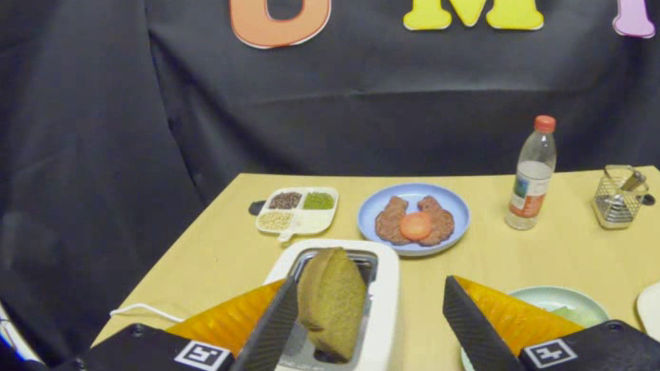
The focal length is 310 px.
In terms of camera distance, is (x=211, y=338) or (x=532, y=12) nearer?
(x=211, y=338)

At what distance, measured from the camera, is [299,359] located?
7.14 inches

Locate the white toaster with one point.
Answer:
(341, 369)

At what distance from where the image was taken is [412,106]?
2.422 ft

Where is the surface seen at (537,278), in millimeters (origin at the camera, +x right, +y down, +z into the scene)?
(308, 180, 373)

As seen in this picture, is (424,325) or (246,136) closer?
(424,325)

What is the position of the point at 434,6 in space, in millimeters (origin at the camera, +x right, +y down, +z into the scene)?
(238, -489, 581)

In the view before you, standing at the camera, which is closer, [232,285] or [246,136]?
[232,285]

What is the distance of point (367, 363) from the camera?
0.560ft

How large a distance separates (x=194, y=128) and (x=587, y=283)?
106.3 cm

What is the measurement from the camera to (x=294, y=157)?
90.0 cm

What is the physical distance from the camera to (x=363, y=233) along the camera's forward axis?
52.8cm

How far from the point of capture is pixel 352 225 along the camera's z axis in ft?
1.953

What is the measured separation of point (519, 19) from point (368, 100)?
18.54 inches

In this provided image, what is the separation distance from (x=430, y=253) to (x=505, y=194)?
10.56 inches

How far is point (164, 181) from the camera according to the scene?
85.7 centimetres

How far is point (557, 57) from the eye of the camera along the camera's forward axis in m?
0.548

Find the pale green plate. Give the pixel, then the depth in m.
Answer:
[582,302], 0.276 m

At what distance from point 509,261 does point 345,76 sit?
61.8 cm
